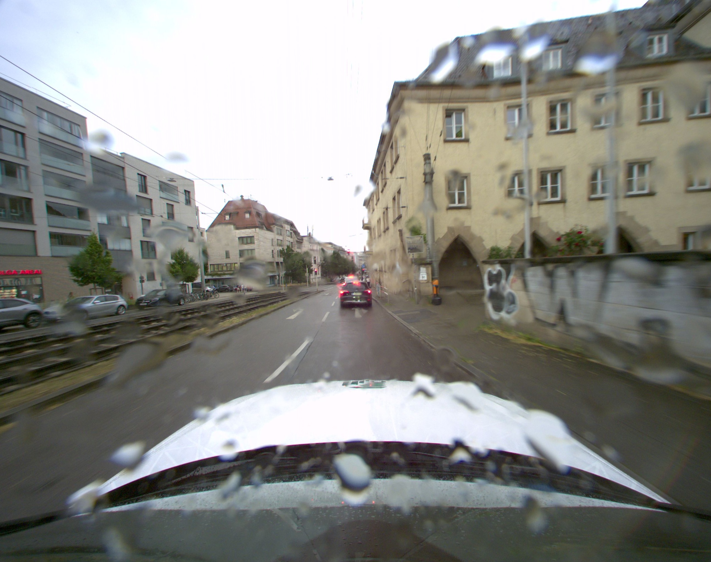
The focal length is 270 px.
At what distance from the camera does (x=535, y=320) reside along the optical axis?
5383 mm

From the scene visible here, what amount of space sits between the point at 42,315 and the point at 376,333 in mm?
17501

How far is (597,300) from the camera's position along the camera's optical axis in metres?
4.06

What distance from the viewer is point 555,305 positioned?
15.9 feet

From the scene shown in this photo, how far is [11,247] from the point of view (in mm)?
22937

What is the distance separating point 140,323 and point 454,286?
18056mm

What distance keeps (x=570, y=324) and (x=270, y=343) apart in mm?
6378

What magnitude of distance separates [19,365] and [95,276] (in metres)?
22.1

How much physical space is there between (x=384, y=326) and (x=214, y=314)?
10.1 metres

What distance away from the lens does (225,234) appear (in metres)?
66.2

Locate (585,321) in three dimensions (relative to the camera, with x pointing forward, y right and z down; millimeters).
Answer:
(4262, 3608, 662)

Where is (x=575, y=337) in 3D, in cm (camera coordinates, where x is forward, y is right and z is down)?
(444, 358, 96)

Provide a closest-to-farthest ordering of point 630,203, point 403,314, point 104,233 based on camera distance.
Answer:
point 403,314
point 630,203
point 104,233

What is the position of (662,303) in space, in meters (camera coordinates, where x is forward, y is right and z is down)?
(3.20, 3.63, 0.28)

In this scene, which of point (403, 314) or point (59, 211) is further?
point (59, 211)

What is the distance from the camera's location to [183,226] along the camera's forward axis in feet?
135

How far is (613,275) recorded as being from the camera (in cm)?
380

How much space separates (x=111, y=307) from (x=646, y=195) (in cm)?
3278

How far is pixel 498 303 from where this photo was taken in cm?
668

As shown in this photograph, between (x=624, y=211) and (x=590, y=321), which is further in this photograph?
(x=624, y=211)

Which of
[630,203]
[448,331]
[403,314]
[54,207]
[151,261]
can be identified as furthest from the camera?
[151,261]

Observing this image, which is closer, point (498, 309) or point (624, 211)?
point (498, 309)

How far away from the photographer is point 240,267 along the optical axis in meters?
66.2
